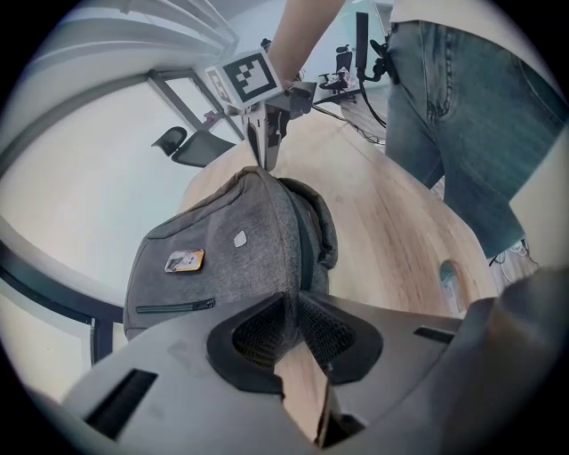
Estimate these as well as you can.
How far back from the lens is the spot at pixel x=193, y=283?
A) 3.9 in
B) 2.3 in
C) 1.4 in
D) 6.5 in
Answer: D)
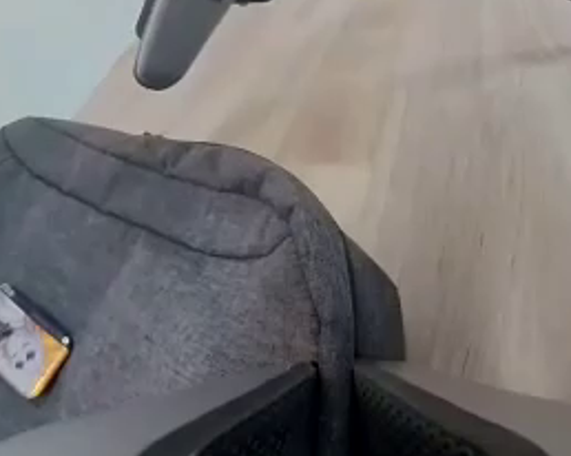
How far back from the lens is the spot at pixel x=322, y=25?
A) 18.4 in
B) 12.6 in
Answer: B)
